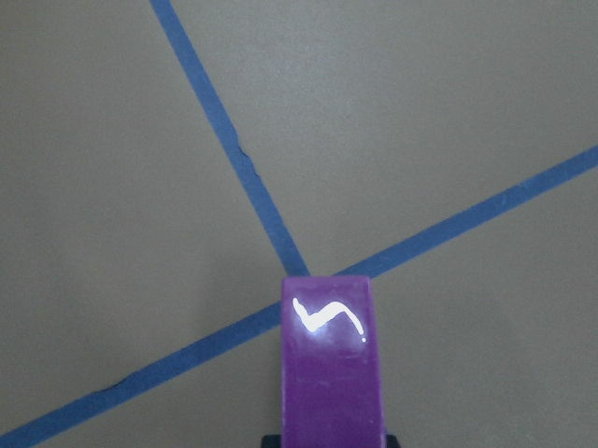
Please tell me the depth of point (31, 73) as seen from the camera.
0.227m.
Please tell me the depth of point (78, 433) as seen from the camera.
0.186m.
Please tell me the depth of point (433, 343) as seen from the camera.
0.199m.
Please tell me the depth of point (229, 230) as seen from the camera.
0.210m.
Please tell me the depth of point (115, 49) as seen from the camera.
0.232m.
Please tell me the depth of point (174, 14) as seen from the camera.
0.239m.
